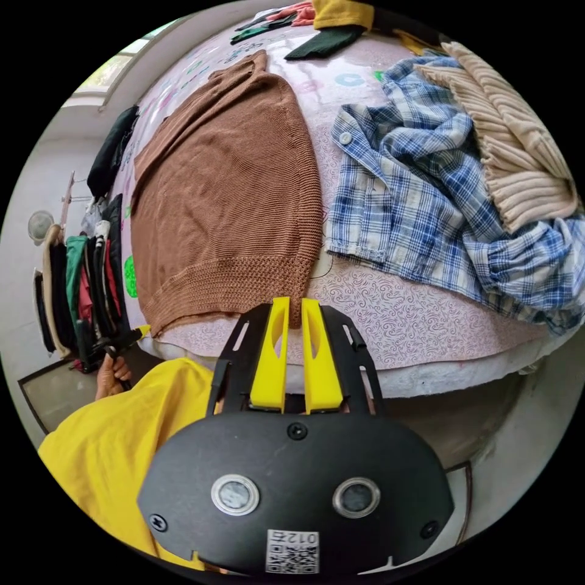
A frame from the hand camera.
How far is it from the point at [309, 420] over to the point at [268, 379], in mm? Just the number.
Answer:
26
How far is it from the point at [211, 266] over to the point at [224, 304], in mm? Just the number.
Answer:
55
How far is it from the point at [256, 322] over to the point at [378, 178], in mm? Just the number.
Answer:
162
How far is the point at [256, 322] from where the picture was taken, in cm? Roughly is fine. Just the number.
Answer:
9
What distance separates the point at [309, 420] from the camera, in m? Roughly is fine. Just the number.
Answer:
0.05
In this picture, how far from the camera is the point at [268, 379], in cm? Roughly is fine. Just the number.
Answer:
7
